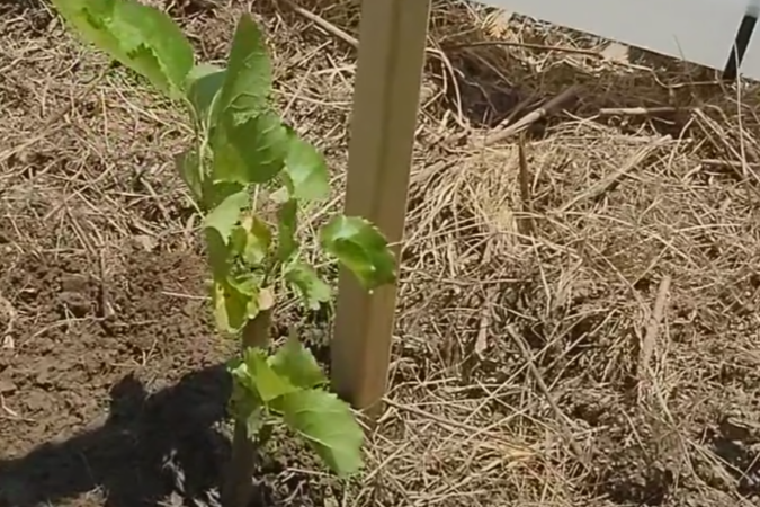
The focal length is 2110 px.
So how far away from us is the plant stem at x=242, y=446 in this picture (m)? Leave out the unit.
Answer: 1.72
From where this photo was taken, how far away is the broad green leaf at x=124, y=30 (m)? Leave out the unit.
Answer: 1.56
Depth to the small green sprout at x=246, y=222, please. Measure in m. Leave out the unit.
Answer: 1.63
